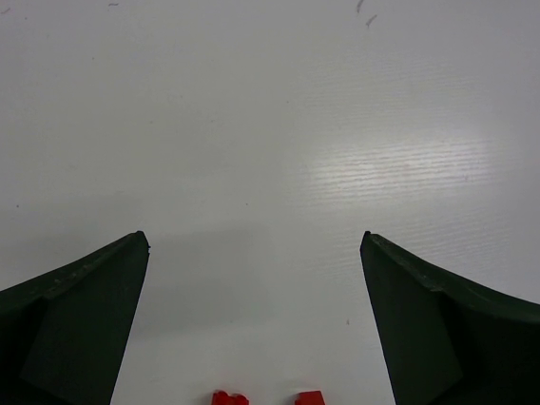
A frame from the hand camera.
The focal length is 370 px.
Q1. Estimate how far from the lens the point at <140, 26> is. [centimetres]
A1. approx. 31cm

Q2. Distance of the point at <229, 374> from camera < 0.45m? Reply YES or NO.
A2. YES

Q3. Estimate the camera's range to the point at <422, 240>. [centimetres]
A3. approx. 32cm

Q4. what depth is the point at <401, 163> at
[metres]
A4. approx. 0.32m

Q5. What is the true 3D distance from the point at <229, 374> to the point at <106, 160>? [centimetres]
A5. approx. 21cm

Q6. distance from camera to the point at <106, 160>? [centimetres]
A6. approx. 31cm

